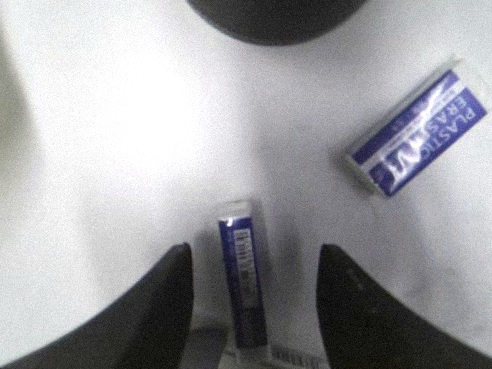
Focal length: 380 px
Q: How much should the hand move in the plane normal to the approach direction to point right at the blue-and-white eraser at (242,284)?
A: 4mm to the left and 4mm down in the gripper's frame.
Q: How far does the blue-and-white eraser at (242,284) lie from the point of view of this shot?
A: The blue-and-white eraser at (242,284) sits about 124mm away.
